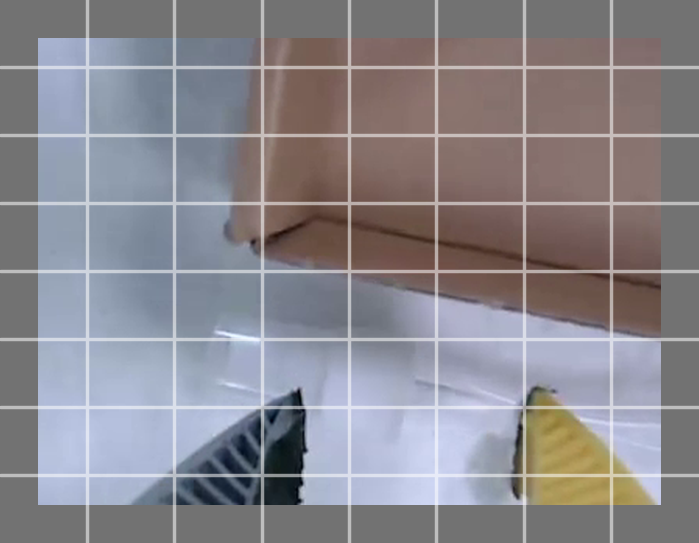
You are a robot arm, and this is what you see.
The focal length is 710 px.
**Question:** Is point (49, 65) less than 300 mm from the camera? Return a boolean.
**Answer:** true

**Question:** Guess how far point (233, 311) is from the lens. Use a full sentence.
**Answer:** Judging by eye, point (233, 311) is 156 mm from the camera.

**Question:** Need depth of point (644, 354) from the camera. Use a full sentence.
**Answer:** From the viewpoint of this photo, point (644, 354) is 156 mm away.

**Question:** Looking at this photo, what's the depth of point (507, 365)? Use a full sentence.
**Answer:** Point (507, 365) lies at roughly 157 mm from the camera.

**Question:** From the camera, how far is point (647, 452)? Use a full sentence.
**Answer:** The distance from the camera to point (647, 452) is 158 mm.

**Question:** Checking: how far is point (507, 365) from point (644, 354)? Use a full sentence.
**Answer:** The direct distance between point (507, 365) and point (644, 354) works out to 30 mm.

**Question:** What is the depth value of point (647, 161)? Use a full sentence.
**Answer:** The distance between the lens and point (647, 161) is 145 mm.

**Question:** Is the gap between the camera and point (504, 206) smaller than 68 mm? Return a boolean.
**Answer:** false

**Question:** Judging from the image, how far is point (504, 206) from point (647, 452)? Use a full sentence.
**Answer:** The distance of point (504, 206) from point (647, 452) is about 65 mm.

